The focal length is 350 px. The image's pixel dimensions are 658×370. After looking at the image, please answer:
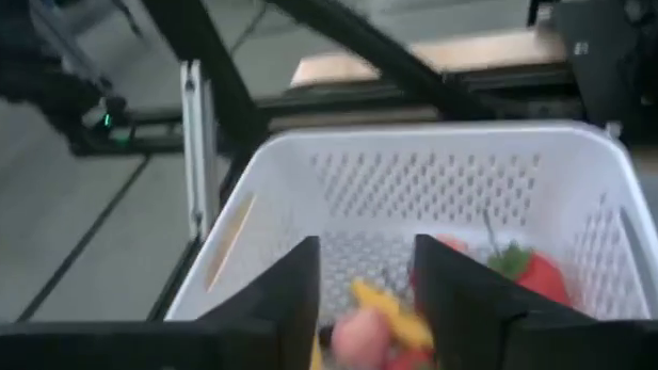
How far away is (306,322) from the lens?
0.258 ft

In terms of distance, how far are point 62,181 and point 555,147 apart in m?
2.476

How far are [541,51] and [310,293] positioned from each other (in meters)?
0.374

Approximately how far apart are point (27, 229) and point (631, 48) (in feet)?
7.820

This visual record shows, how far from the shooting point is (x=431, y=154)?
209 mm

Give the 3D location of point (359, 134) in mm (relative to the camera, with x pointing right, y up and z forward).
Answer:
(19, 31, 213)

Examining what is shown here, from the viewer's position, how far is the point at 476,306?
0.067 m

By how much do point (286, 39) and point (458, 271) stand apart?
2641mm

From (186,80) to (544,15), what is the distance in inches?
14.42

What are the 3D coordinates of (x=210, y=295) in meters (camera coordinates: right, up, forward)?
(-0.064, -0.060, 0.187)

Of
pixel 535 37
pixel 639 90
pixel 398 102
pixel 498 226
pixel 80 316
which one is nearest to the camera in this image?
pixel 498 226

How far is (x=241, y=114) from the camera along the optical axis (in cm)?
33.2

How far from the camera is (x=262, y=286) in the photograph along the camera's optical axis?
71 millimetres

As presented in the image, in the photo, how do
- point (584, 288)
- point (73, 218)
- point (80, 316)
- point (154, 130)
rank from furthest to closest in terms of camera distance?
point (73, 218) → point (80, 316) → point (154, 130) → point (584, 288)

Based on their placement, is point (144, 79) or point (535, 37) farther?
point (144, 79)

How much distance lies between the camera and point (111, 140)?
17.32 inches

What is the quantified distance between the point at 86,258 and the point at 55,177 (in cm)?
86.7

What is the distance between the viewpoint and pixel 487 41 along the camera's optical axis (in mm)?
382

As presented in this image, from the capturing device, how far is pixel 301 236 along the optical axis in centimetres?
26.3

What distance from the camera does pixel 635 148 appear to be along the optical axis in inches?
9.02

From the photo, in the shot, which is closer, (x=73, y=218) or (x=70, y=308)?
(x=70, y=308)

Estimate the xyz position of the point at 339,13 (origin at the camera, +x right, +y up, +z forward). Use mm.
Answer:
(7, 116, 233)
